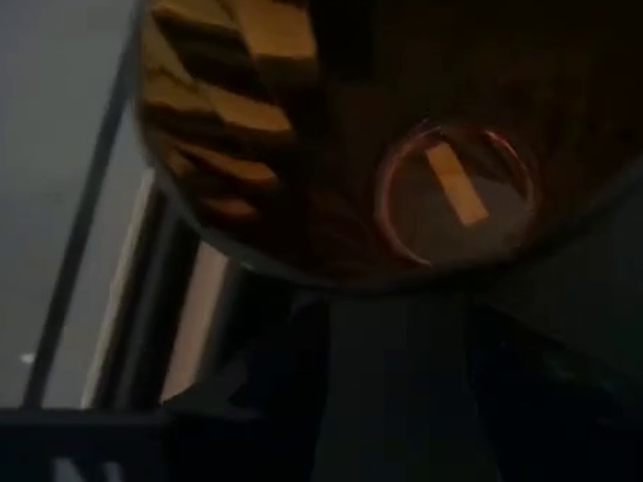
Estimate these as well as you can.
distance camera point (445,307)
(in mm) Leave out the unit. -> 139
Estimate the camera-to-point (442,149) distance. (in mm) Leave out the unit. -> 139
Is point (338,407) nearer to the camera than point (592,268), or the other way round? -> point (592,268)
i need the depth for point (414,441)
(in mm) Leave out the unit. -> 137
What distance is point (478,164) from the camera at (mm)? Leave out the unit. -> 135
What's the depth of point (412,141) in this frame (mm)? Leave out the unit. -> 141
